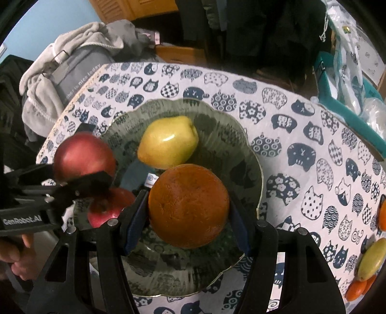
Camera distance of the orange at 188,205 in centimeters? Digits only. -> 8.5
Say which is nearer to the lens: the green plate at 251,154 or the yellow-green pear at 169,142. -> green plate
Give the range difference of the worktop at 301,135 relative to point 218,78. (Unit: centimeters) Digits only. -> -7.6
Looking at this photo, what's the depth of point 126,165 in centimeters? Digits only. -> 23.2
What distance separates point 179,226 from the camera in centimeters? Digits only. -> 8.3
